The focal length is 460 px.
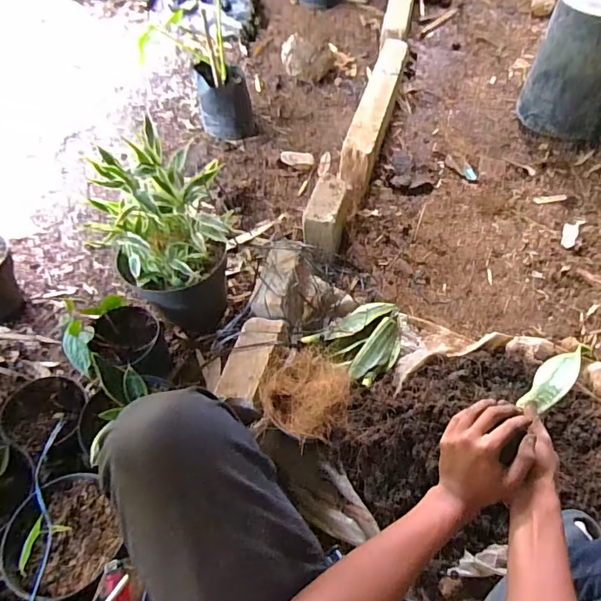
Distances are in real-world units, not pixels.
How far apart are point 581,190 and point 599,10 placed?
45.3 centimetres

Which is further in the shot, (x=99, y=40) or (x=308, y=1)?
(x=308, y=1)

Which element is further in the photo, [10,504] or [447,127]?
[447,127]

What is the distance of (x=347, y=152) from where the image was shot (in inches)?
49.15

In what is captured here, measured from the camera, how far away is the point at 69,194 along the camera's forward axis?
1.440 metres

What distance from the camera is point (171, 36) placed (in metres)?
1.820

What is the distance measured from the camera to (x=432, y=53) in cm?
185.2

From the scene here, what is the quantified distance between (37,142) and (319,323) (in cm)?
111.9

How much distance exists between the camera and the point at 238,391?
32.78 inches

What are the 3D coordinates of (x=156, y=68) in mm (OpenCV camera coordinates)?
(-471, -768, 1784)

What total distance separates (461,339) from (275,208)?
651mm

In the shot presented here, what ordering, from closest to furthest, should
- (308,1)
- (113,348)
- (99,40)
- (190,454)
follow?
1. (190,454)
2. (113,348)
3. (99,40)
4. (308,1)

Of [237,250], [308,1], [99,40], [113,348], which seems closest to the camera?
[113,348]

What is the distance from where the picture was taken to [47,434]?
2.839 feet

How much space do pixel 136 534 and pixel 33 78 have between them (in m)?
1.777

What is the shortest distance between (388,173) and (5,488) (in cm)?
117.9

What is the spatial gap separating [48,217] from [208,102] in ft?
1.771

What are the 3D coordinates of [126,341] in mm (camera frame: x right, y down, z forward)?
(-356, 95, 1024)

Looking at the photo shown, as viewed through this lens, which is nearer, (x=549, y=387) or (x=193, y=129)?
(x=549, y=387)

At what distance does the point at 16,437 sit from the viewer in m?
0.845

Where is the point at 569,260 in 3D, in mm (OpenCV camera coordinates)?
(697, -100, 1139)

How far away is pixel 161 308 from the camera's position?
3.561 feet

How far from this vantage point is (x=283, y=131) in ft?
5.271
